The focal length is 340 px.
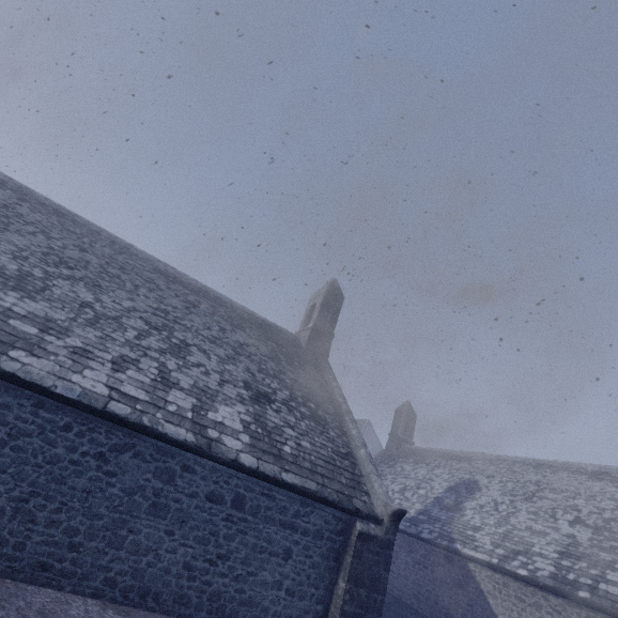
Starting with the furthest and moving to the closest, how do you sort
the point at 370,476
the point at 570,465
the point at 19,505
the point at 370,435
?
the point at 370,435
the point at 570,465
the point at 370,476
the point at 19,505

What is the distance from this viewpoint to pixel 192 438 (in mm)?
7461

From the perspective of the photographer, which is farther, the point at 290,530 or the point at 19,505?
the point at 290,530

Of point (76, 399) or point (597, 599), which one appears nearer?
point (76, 399)

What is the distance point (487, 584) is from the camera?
14399 mm

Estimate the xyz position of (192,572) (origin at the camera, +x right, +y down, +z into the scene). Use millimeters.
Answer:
(-2355, 5327, 6900)

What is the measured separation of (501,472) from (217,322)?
19712mm

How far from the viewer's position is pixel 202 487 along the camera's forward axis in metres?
7.39

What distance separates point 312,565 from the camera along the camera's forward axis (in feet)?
26.6

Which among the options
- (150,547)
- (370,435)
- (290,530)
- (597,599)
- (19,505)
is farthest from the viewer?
(370,435)

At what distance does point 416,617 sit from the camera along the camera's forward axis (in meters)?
14.6

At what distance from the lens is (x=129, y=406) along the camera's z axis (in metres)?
7.15

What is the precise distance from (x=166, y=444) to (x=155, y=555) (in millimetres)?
2018

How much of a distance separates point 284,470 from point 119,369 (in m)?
4.64

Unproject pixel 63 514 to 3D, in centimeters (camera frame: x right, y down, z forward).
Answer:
(-447, 375, 614)

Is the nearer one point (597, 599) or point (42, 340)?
point (42, 340)

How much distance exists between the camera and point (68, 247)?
36.3 feet

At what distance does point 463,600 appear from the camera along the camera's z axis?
1481 cm

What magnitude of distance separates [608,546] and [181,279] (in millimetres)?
19824

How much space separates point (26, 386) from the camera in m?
6.22

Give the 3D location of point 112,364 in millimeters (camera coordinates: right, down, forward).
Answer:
(-4590, 1296, 7869)

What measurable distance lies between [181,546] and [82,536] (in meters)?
1.83

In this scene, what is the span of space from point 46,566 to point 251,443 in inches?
167
